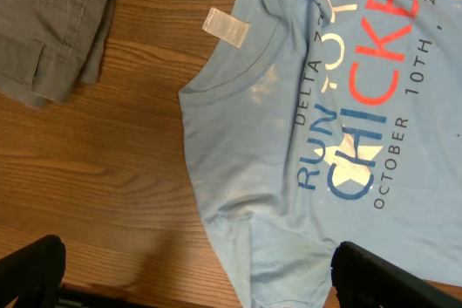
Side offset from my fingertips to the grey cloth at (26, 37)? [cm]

16.6 cm to the left

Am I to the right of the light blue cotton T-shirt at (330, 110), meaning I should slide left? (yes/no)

no

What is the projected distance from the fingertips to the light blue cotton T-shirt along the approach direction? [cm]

25.1 cm

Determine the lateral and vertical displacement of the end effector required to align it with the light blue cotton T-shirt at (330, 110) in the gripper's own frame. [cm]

15.4 cm to the right and 3.1 cm down

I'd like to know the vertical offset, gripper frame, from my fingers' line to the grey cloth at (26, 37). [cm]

5.2 cm up

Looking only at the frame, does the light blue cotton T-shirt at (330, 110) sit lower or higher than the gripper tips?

higher

